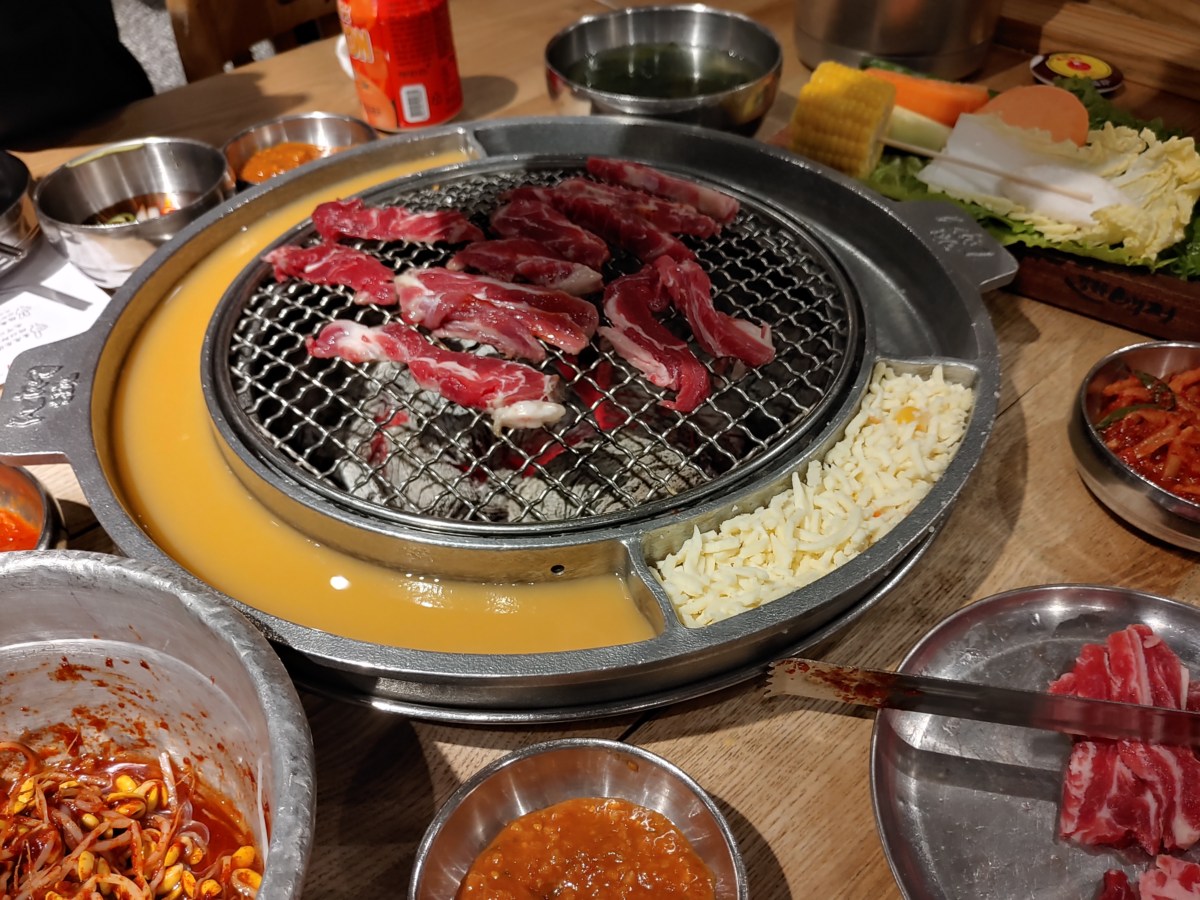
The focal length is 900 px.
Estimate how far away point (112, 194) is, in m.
0.434
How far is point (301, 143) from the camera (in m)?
0.491
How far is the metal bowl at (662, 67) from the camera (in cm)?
53.8
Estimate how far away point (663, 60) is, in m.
0.510
